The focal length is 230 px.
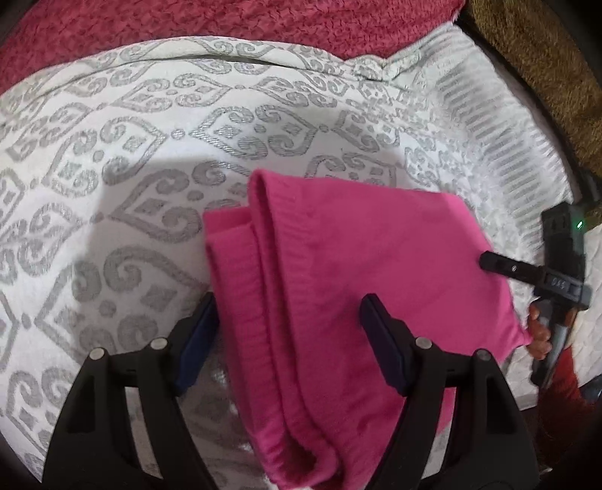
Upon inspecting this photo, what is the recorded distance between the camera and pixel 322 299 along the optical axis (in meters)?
0.114

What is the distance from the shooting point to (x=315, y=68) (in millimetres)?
263

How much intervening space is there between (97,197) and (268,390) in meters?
0.150

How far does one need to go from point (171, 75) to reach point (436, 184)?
347 millimetres

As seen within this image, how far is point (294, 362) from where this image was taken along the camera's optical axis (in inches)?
3.89

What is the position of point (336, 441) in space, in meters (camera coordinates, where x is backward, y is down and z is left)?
(-0.083, 0.098, -0.022)

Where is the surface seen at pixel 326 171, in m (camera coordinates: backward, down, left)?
(-0.189, -0.063, -0.028)

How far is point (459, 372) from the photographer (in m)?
0.060

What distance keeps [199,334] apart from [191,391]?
3.8 cm

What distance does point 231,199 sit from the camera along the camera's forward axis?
142 millimetres

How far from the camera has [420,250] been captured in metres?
0.158

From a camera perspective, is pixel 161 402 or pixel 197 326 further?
pixel 197 326

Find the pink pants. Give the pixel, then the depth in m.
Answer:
(338, 271), 0.125 m

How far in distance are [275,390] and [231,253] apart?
0.068 meters

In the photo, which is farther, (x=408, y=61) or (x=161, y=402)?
(x=408, y=61)

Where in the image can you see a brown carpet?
(545, 75)

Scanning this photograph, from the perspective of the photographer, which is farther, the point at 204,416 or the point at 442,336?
the point at 442,336

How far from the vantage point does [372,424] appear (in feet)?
0.297

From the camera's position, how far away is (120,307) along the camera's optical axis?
9.3 cm
